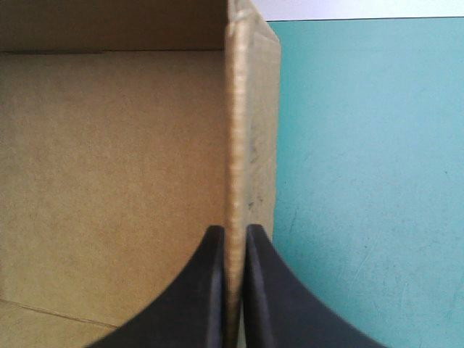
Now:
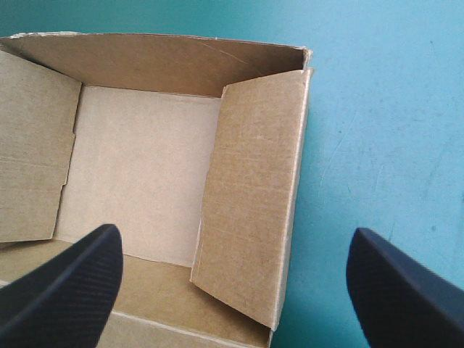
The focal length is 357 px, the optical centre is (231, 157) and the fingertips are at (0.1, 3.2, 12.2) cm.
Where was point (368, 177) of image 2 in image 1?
[393, 294]
